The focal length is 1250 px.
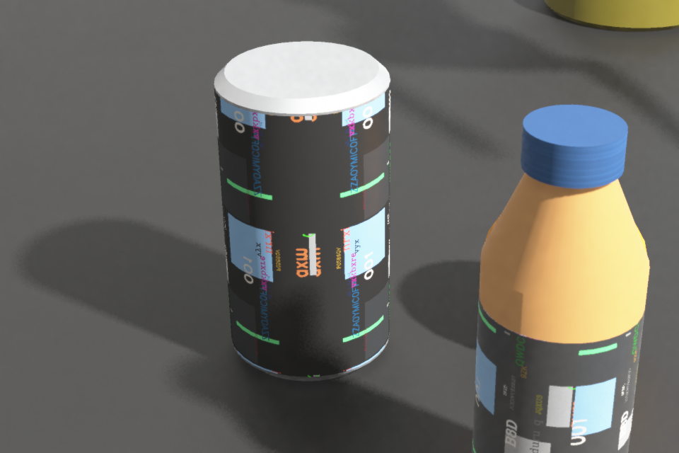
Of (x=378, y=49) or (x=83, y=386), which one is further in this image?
(x=378, y=49)

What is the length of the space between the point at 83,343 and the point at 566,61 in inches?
15.95

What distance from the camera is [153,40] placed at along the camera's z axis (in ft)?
2.786

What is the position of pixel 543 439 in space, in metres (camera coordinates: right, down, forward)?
(0.063, 0.066, 0.386)

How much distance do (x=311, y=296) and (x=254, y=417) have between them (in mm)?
52

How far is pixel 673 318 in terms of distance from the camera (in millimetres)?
537

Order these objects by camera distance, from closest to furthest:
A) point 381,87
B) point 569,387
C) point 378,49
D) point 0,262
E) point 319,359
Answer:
point 569,387 → point 381,87 → point 319,359 → point 0,262 → point 378,49

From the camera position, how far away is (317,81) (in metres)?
0.457

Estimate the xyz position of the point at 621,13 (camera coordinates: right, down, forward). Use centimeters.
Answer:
(18.9, -14.3, 84.1)

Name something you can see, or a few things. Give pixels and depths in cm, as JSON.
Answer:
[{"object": "can", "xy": [305, 207], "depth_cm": 45.9}]

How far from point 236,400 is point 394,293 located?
0.333 ft

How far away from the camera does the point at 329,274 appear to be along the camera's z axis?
0.474 m

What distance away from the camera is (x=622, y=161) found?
0.359m

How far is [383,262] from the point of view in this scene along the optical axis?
19.40 inches

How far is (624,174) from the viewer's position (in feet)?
2.162

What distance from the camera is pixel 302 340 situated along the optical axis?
487mm

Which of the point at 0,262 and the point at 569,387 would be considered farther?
the point at 0,262

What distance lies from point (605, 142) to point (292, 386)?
195 millimetres
